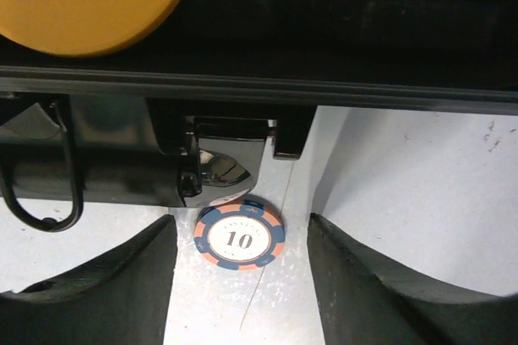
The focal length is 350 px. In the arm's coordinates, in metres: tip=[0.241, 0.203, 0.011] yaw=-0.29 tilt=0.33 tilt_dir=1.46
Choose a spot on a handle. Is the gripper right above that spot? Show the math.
Handle: pixel (34, 176)
Where the gripper would land: (241, 221)
Error right in the image ≈ -0.066 m
Error up in the image ≈ 0.036 m
Image right, in the arm's axes = (cos(yaw), sin(yaw)) = (cos(-0.29), sin(-0.29)) = (0.958, -0.286)
Image up, in the arm's axes = (-sin(yaw), cos(yaw)) = (0.286, 0.958)
Move = error right * image right + error up * image up = -0.066 * (0.958, -0.286) + 0.036 * (0.286, 0.958) = (-0.053, 0.053) m
New position = tip + move = (0.241, 0.203) + (-0.053, 0.053) = (0.188, 0.256) m
Distance to move = sqrt((-0.053)^2 + 0.053^2) = 0.075 m
Lined up (within 0.02 m)? 0.075 >= 0.02, so no
